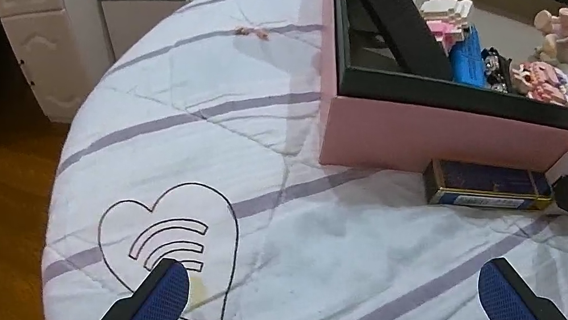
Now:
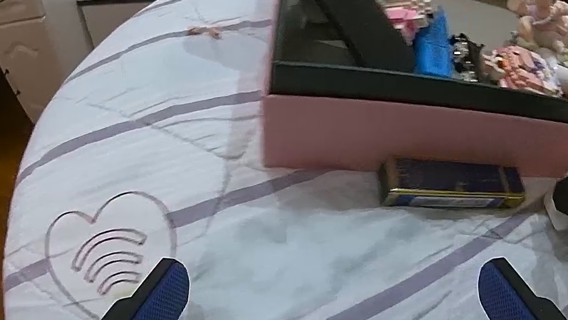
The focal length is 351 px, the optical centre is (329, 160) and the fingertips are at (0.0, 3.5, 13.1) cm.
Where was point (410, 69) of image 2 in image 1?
[451, 78]
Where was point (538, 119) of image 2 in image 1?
[564, 129]
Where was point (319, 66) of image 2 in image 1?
[379, 71]
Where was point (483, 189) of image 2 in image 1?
[516, 191]
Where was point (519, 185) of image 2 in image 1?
[546, 189]
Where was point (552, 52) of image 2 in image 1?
out of view
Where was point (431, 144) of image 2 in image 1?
[473, 149]
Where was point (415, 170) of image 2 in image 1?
[457, 172]
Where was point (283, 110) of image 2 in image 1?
[348, 112]
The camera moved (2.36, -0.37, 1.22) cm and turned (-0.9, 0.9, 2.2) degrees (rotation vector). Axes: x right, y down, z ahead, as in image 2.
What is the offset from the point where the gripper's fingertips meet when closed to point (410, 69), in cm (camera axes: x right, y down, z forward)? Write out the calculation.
In image 1: (451, 78)
Lens distortion: too large to triangulate
Depth ≈ 20.1 cm
Right of the camera ≈ 4.8 cm
Down from the camera ≈ -5.4 cm
From the fingertips = (right, down, depth) − fingertips = (4.8, -5.4, 20.1) − (0.0, 3.5, 13.1) = (4.8, -8.9, 7.0) cm
Between the fingers? no
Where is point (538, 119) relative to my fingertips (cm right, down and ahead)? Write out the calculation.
In image 1: (564, 129)
Lens distortion: too large to triangulate
Depth ≈ 14.6 cm
Right of the camera ≈ 10.0 cm
Down from the camera ≈ -2.0 cm
From the fingertips = (right, down, depth) − fingertips = (10.0, -2.0, 14.6) − (0.0, 3.5, 13.1) = (10.0, -5.5, 1.5) cm
Between the fingers? no
